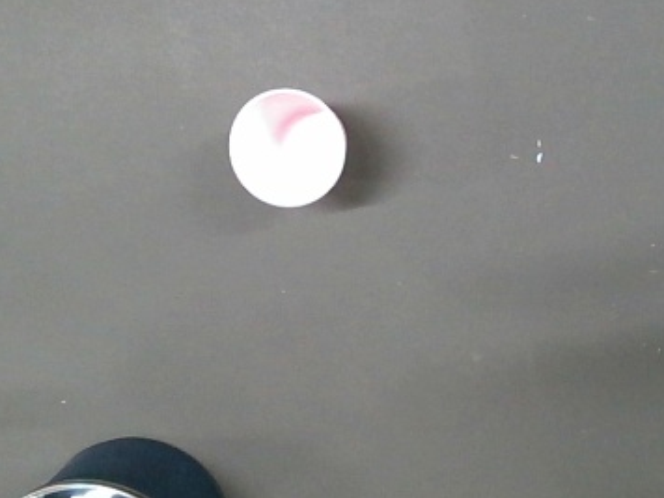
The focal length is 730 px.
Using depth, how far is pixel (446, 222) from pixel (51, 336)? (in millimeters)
344mm
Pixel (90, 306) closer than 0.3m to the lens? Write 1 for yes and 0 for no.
0
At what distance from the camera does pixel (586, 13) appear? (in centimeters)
51.1cm
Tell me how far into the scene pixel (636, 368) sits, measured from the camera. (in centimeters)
55.5cm
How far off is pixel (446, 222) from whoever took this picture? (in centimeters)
55.8cm
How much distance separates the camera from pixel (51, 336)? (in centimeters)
63.1cm
